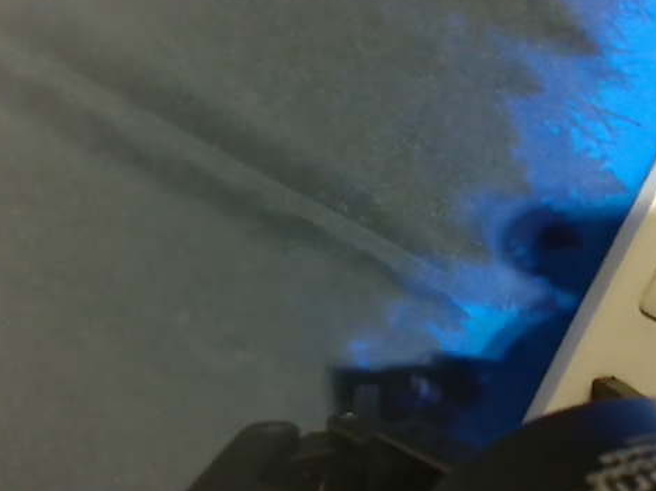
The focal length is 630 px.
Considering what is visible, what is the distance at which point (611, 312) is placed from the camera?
0.604 ft

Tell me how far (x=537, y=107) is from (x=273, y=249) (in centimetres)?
10.8

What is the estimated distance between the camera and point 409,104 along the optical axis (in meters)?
0.228

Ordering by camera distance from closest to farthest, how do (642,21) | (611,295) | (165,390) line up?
(611,295) → (642,21) → (165,390)

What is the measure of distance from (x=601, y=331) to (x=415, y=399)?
75 mm

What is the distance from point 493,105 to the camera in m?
0.224

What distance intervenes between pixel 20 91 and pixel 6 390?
11.4cm

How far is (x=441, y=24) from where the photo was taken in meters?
0.225

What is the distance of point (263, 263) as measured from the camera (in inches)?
9.35

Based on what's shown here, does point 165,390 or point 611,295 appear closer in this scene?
point 611,295

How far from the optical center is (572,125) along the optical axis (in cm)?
22.0

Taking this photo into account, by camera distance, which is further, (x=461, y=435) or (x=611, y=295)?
(x=461, y=435)

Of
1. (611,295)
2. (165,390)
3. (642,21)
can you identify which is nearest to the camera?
(611,295)

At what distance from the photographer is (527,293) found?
22.4cm

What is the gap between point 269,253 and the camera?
237 millimetres

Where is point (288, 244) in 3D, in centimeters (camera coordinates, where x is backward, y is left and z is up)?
(-23.6, 1.4, 0.0)

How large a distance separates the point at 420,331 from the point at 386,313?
0.046 feet

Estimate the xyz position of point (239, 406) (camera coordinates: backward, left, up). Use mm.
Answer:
(-241, 33, -60)

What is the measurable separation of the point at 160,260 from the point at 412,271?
0.094 m

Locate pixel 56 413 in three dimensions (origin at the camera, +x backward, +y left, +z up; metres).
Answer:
(-0.251, 0.103, -0.064)

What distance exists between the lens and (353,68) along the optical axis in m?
0.230

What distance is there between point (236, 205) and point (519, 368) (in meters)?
0.119
